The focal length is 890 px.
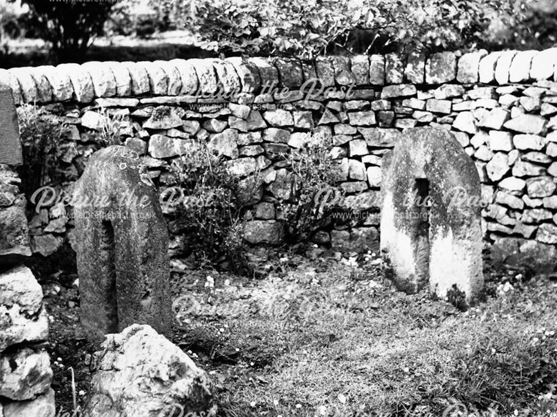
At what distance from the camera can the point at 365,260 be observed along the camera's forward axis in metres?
7.89

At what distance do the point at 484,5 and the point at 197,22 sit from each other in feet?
8.97

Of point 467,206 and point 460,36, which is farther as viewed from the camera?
point 460,36

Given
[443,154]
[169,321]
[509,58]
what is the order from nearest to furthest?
[169,321], [443,154], [509,58]

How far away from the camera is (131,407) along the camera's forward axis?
14.2 feet

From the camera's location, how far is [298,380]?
544 centimetres

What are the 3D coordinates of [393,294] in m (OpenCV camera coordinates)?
(0.90, 0.68, 7.00)

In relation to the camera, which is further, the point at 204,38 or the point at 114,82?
the point at 204,38

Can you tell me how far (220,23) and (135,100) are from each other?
57.7 inches

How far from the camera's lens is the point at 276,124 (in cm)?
784

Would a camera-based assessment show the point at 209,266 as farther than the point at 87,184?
Yes

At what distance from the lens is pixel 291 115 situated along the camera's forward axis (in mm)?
7908

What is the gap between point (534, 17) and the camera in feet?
36.0

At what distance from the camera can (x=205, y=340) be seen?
5.96 m

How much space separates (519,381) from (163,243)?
2.42 m

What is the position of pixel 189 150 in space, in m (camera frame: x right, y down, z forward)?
(-0.73, -0.48, 7.32)

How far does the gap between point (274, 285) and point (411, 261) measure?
43.1 inches

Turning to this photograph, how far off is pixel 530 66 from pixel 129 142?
3468 millimetres

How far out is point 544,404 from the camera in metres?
5.55

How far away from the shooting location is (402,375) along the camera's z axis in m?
5.53

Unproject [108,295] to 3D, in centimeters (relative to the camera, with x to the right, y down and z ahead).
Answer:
(-109, 56, 571)

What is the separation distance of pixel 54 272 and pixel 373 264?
271cm

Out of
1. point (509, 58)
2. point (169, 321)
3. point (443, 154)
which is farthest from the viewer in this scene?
point (509, 58)
